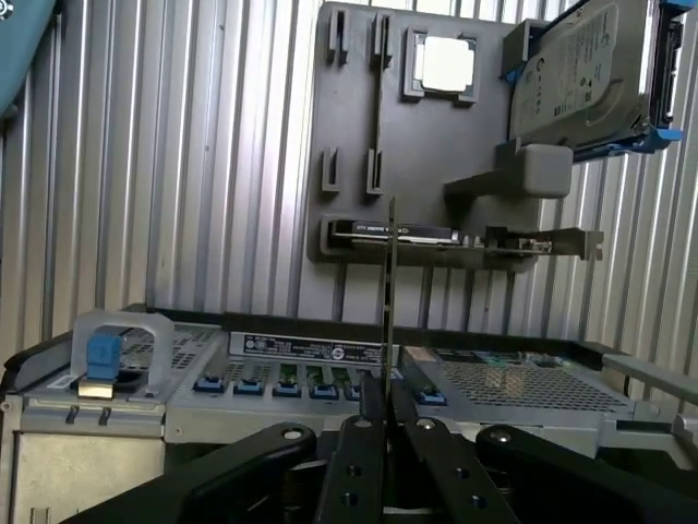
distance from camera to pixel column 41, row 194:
34.0cm
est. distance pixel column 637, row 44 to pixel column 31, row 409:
36.7cm
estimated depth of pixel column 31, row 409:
19.5cm
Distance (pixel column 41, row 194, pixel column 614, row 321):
52.3cm
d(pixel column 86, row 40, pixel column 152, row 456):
32.2cm
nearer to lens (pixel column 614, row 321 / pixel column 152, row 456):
pixel column 152, row 456
